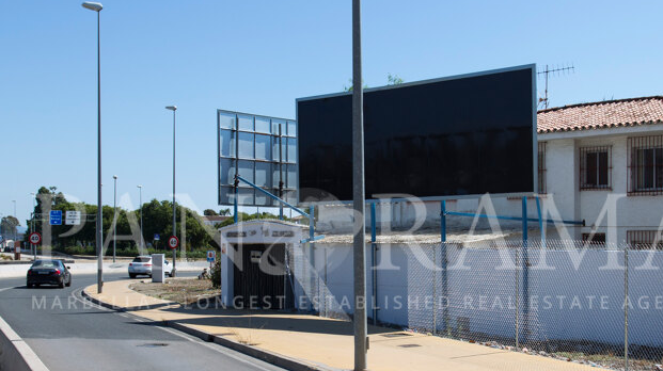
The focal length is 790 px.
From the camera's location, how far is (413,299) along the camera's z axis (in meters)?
18.7

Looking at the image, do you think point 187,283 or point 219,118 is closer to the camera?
point 219,118

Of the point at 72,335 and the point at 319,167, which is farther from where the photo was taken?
the point at 319,167

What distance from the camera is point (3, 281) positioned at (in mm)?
49072

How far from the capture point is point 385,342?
52.2ft

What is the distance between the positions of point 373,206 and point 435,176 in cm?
183

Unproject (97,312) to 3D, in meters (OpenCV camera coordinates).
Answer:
(-7.43, 4.09, 25.50)

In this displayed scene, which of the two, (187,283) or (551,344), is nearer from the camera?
(551,344)

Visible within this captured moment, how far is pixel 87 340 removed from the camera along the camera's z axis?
1730 cm

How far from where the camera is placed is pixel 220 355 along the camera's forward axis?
48.7ft

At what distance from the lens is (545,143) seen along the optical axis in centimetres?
2408

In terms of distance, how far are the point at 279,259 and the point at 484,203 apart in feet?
22.3

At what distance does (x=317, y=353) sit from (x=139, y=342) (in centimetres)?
475

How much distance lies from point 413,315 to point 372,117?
19.3 ft

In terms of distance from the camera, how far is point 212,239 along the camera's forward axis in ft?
97.6

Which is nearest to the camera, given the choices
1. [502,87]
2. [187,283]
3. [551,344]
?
[551,344]

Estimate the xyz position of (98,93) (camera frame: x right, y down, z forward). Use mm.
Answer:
(-10005, -3930, 35293)

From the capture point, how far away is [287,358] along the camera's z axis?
13.5 m

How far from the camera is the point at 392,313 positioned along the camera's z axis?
1954cm

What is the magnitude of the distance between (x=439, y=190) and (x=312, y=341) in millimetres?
6280

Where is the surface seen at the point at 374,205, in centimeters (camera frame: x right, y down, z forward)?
(116, 54, 2127)

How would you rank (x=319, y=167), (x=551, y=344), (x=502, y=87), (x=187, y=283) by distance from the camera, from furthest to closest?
(x=187, y=283) > (x=319, y=167) > (x=502, y=87) > (x=551, y=344)

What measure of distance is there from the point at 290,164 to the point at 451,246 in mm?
9350
